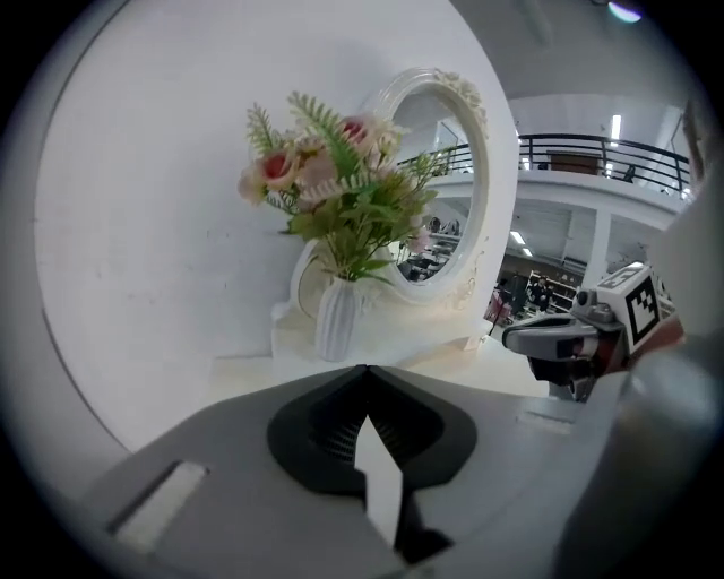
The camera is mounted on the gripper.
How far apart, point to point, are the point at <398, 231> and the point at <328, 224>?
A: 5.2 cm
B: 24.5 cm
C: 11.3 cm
C
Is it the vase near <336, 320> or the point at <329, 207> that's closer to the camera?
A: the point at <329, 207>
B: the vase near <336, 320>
A
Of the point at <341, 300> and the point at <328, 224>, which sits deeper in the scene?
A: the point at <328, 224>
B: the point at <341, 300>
B
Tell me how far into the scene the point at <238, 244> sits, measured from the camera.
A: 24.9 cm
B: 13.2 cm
A
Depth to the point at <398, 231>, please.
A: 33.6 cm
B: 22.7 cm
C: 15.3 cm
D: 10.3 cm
B
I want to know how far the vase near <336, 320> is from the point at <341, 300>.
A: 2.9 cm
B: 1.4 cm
A
